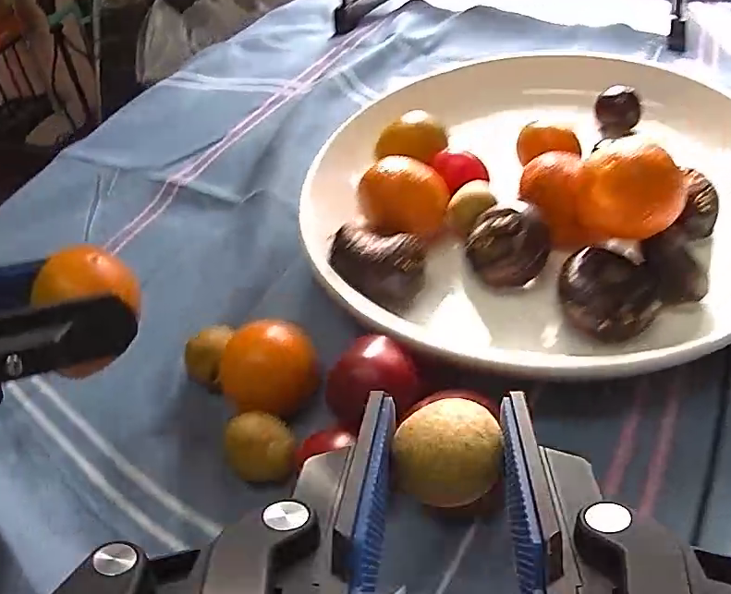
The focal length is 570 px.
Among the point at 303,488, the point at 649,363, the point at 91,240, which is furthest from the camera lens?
the point at 91,240

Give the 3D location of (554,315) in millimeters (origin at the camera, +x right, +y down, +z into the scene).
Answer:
(78, 8, 227)

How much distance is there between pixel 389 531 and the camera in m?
0.185

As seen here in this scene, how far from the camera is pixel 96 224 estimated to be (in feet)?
1.236

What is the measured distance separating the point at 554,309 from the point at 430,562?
0.380 ft

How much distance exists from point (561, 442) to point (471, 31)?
1.395ft

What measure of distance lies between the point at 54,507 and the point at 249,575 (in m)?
0.201

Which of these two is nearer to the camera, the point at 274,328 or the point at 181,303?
the point at 274,328

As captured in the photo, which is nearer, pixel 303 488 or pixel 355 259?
pixel 303 488

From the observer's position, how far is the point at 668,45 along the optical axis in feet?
1.362

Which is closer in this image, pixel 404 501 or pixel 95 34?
pixel 404 501

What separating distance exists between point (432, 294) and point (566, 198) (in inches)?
2.86

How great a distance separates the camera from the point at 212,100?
0.474 metres

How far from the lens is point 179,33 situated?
48.30 inches

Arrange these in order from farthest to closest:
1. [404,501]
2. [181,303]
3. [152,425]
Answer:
[181,303] > [152,425] > [404,501]

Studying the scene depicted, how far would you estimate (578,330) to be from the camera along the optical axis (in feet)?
0.690

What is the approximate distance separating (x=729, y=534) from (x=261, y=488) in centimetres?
16.9

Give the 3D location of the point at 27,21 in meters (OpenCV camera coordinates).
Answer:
(-1.522, -1.141, 1.942)

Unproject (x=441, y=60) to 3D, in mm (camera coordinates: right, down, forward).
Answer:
(61, -203, 456)

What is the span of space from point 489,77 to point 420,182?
0.474ft

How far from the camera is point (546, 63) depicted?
342 millimetres

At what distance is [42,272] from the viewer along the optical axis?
159 millimetres

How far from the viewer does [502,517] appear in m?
0.178
